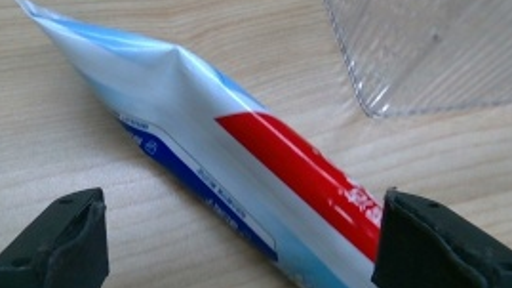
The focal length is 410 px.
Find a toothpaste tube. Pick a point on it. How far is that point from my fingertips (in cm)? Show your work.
Where the fingertips would meet: at (241, 216), depth ≈ 11.2 cm
Toothpaste tube: at (288, 201), depth ≈ 12.8 cm
Forward = object depth − fingertip depth = 12.8 − 11.2 = 1.6 cm
Right of the fingertips ≈ 1.6 cm
Down from the fingertips ≈ -0.4 cm
Straight-line distance = √(forward² + right² + down²) = √(1.6² + 1.6² + (-0.4)²) = 2.3 cm
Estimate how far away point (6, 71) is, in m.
0.172
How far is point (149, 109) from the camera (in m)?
0.142
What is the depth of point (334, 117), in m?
0.178
